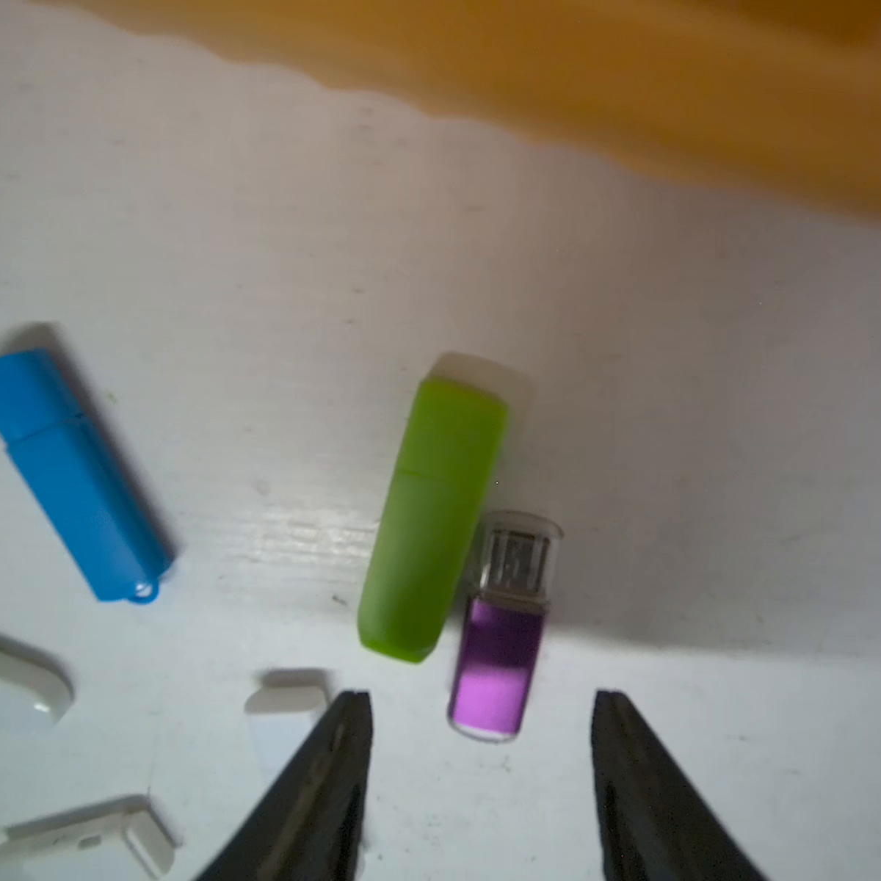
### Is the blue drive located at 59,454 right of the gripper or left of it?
left

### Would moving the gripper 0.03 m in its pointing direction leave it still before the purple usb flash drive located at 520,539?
no

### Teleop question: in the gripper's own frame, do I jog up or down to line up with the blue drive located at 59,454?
up

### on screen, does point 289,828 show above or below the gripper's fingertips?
below

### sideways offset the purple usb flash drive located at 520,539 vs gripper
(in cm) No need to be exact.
1 cm right

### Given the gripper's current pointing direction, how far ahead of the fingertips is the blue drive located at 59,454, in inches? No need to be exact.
1 in

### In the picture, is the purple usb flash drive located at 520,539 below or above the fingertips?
above

